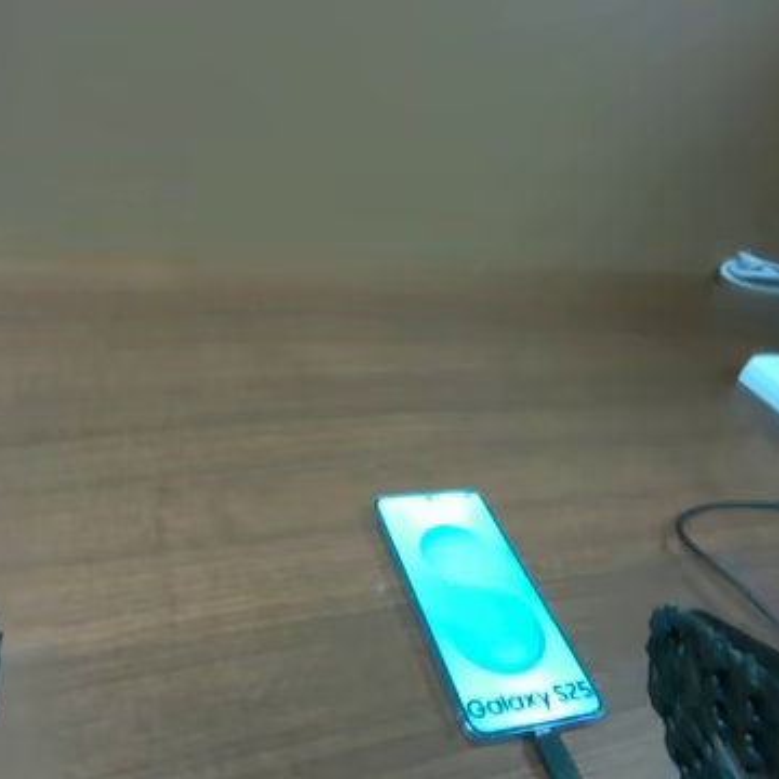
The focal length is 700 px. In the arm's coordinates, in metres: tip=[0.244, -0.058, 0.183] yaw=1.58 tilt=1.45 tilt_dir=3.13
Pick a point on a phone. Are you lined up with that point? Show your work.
Phone: pixel (524, 691)
Spot straight below the gripper: below the picture
Error right in the picture ≈ 0.122 m
Error up in the picture ≈ 0.132 m
Picture right, in the arm's axes = (cos(yaw), sin(yaw)) = (cos(1.58), sin(1.58)) = (-0.009, 1.000)
Picture up, in the arm's axes = (-sin(yaw), cos(yaw)) = (-1.000, -0.009)
Move = error right × picture right + error up × picture up = 0.122 × (-0.009, 1.000) + 0.132 × (-1.000, -0.009) = (-0.133, 0.121) m
Goal = tip + move = (0.244, -0.058) + (-0.133, 0.121) = (0.111, 0.063) m
Length of the move = √((-0.133)² + 0.121²) = 0.180 m
Lined up (within 0.02 m)? 0.180 ≥ 0.02, so no
